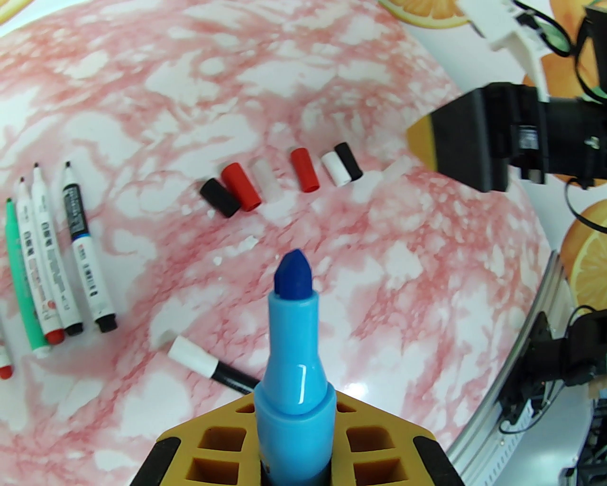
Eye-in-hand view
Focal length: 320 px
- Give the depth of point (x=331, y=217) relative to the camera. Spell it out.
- twenty-eight centimetres
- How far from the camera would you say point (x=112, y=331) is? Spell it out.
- eighteen centimetres
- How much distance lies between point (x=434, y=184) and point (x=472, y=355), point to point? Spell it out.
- twenty-one centimetres
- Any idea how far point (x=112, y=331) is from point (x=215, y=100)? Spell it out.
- twenty-two centimetres
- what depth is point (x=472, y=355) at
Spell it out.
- thirty centimetres
